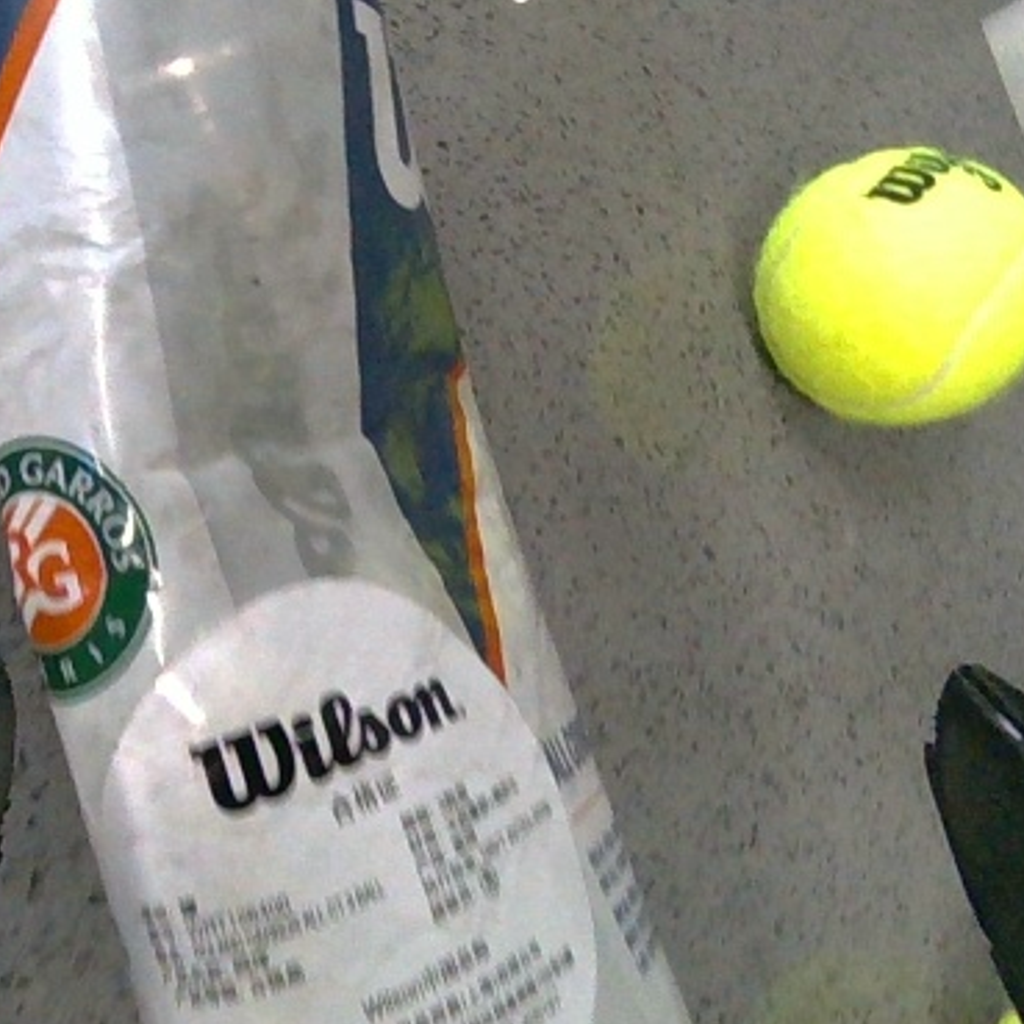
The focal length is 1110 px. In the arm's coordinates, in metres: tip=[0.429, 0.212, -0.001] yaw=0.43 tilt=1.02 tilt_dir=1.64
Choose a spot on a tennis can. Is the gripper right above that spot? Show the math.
Tennis can: pixel (370, 875)
Spot straight below the gripper: (376, 711)
Gap right in the image ~ 0.001 m
Gap up in the image ~ -0.015 m
Image right, in the arm's axes = (cos(yaw), sin(yaw)) = (cos(0.43), sin(0.43)) = (0.909, 0.417)
Image up, in the arm's axes = (-sin(yaw), cos(yaw)) = (-0.417, 0.909)
Move = gap right * image right + gap up * image up = 0.001 * (0.909, 0.417) + (-0.015) * (-0.417, 0.909) = (0.007, -0.013) m
Target = tip + move = (0.429, 0.212) + (0.007, -0.013) = (0.436, 0.199) m
Distance to move = sqrt(0.007**2 + (-0.013)**2) = 0.015 m
Lined up (within 0.02 m)? 0.015 < 0.02, so yes
